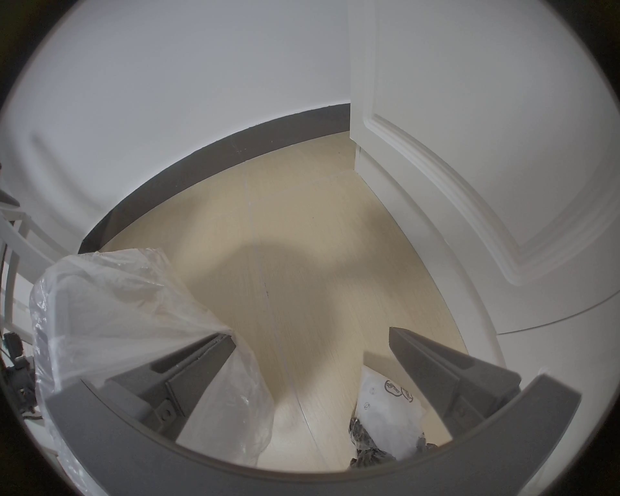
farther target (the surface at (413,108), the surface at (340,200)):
The surface at (340,200).
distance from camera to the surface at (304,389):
7.6 in.
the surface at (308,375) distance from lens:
8.0 in.
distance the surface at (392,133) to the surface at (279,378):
15.0 in.
